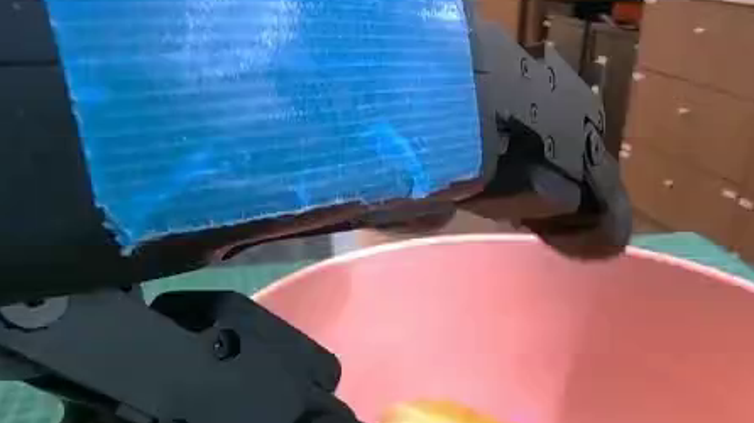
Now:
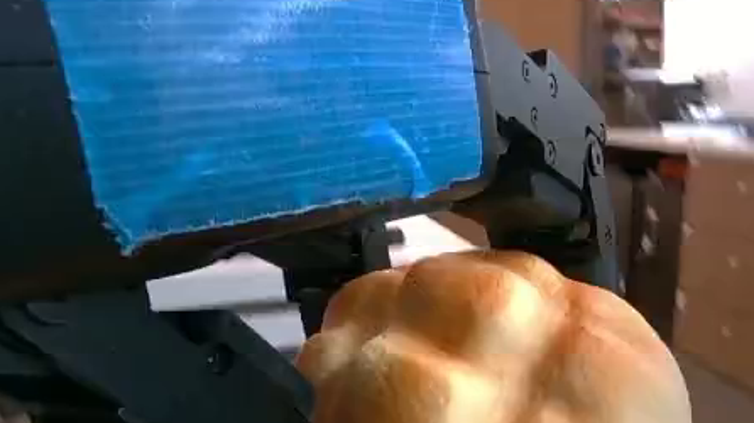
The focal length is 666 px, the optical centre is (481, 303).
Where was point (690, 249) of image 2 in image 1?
[639, 97]
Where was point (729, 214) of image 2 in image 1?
[682, 58]
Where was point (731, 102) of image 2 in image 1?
out of view
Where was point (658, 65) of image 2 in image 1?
out of view
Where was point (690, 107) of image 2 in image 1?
out of view
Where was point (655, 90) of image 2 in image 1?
out of view
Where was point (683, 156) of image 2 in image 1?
out of view
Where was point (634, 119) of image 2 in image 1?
out of view
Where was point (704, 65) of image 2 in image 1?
out of view
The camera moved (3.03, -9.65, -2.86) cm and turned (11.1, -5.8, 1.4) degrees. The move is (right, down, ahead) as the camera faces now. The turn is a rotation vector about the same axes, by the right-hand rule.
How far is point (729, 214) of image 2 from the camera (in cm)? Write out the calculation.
Same point in image 1: (682, 58)
Lens distortion: small
Corrected for the turn = (682, 58) rotated by (-11.1, 5.8, -1.4) degrees = (741, 185)
Parallax in y = 185 - 214 = -29 px
Pixels from centre = 185 - 303 = -118 px
Depth = (focal length · move down - pixels from centre · move ahead) / parallax = (666 · (-9.65) - (-118) · (-2.86)) / (-29) = (-6426.9 - 337.48) / (-29) = -6764.38 / (-29) = 233.3 cm
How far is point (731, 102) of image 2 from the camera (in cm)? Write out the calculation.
Same point in image 1: out of view, so can't triangulate
Depth by eye ≈ 268.1 cm
